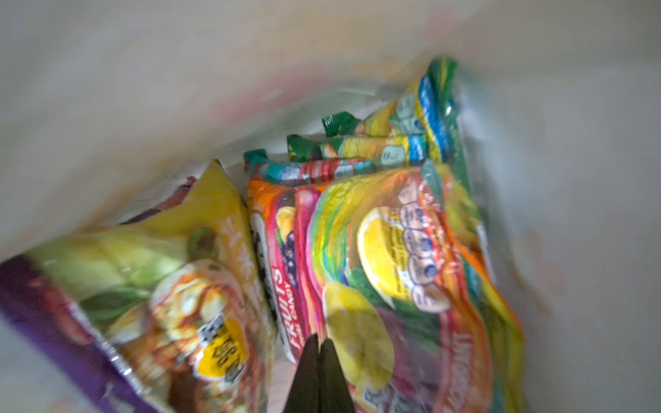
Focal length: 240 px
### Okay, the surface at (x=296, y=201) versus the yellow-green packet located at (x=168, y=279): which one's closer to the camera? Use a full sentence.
Of the surface at (x=296, y=201) and the yellow-green packet located at (x=168, y=279), the lower depth value goes to the yellow-green packet located at (x=168, y=279).

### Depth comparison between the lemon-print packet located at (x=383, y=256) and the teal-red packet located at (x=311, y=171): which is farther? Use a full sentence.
As for the lemon-print packet located at (x=383, y=256) and the teal-red packet located at (x=311, y=171), the farther away is the teal-red packet.

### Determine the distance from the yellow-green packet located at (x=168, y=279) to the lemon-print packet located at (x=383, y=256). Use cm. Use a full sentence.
The vector from the yellow-green packet located at (x=168, y=279) to the lemon-print packet located at (x=383, y=256) has a length of 7.6 centimetres.

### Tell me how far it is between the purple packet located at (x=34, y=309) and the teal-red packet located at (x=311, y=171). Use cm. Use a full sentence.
The 3D distance between the purple packet located at (x=34, y=309) and the teal-red packet located at (x=311, y=171) comes to 11.6 centimetres.

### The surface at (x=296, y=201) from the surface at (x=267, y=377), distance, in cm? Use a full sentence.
Measured in 3D, the distance from the surface at (x=296, y=201) to the surface at (x=267, y=377) is 9.4 centimetres.

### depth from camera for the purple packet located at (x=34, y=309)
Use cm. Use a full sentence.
The camera depth at the purple packet located at (x=34, y=309) is 8.2 centimetres.

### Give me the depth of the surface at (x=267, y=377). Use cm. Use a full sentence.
The distance between the lens and the surface at (x=267, y=377) is 13.0 centimetres.

